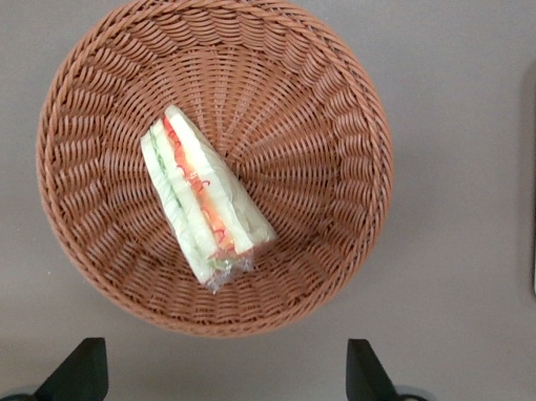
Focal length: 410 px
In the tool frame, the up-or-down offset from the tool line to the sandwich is 4.2 cm up.
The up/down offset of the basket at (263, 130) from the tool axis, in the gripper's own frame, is 9.2 cm up.
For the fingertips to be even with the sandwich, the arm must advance 14.1 cm.
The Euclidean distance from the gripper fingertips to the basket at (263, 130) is 23.5 cm.
